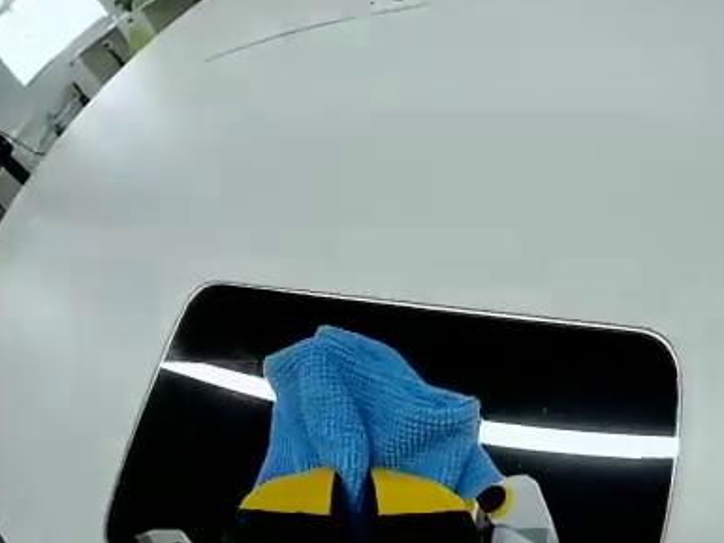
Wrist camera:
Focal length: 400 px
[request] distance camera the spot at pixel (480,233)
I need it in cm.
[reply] 17.3 cm
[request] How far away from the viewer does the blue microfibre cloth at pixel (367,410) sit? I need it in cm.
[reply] 11.8 cm
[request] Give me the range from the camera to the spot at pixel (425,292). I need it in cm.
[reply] 16.5 cm
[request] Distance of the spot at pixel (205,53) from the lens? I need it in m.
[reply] 0.481 m
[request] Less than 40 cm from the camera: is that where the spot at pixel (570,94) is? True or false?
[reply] true
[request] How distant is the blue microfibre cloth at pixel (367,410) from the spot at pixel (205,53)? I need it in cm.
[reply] 56.2 cm
